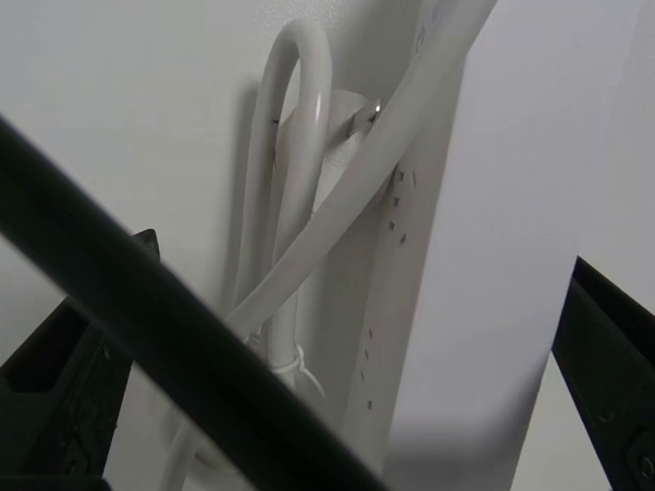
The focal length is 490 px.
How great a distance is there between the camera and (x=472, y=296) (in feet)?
0.318

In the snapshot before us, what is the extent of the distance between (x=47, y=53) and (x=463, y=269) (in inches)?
4.80

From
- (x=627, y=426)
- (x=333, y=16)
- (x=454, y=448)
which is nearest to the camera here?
(x=627, y=426)

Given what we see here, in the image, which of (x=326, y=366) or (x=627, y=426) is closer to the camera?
(x=627, y=426)

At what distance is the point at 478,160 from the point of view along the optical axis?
0.087m

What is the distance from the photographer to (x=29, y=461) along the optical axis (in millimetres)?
60

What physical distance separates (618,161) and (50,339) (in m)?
0.153

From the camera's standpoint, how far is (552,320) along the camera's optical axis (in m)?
0.100

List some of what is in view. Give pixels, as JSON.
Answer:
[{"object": "bundled cord", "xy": [301, 172]}]

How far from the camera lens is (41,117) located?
0.132 m

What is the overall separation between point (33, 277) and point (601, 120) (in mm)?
153

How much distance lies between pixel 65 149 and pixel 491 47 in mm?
114

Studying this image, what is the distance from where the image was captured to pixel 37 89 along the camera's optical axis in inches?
5.11

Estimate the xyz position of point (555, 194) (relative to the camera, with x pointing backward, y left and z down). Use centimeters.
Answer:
(-9.4, -4.2, -0.9)

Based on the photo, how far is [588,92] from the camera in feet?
0.294

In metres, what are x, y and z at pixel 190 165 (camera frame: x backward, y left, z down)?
(-0.138, 0.040, -0.023)

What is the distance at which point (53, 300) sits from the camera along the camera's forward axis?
0.477ft

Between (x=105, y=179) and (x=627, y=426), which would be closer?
(x=627, y=426)
